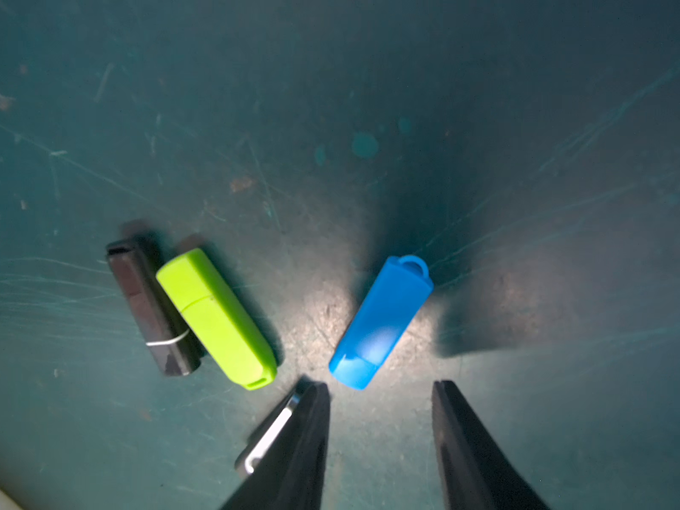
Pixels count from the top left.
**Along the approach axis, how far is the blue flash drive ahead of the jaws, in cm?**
1.6 cm

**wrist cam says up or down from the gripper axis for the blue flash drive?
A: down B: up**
B

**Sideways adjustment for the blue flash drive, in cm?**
0.2 cm right

